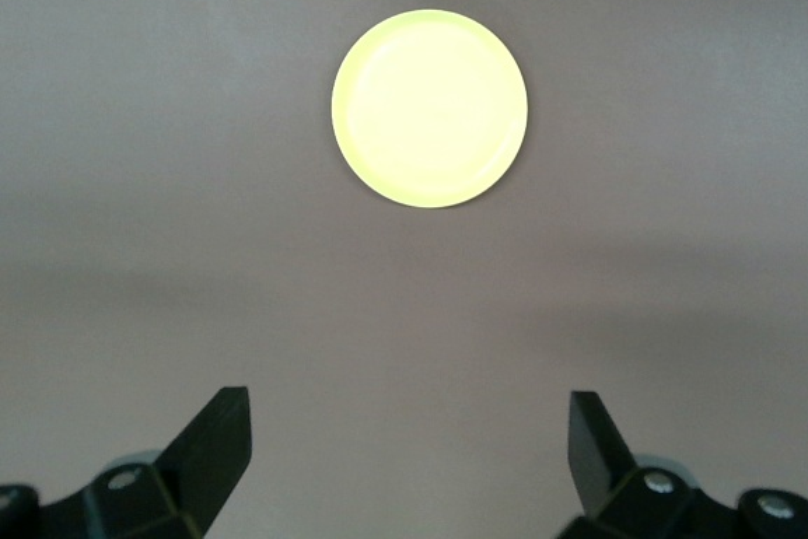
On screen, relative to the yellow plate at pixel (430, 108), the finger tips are lower.
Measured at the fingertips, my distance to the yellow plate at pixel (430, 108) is 398 mm.
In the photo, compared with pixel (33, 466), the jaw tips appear higher.
